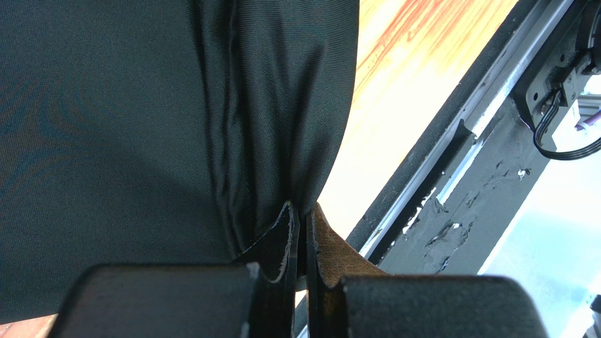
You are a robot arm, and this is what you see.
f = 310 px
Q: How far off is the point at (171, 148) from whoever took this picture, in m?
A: 0.126 m.
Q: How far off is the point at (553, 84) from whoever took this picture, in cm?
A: 24.1 cm.
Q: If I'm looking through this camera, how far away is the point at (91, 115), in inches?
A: 4.3 in.
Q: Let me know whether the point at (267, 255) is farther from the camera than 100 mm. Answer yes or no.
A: No.
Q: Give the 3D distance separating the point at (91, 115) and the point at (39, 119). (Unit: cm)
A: 1.5 cm.
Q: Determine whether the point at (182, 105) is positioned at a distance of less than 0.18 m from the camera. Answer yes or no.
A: Yes.
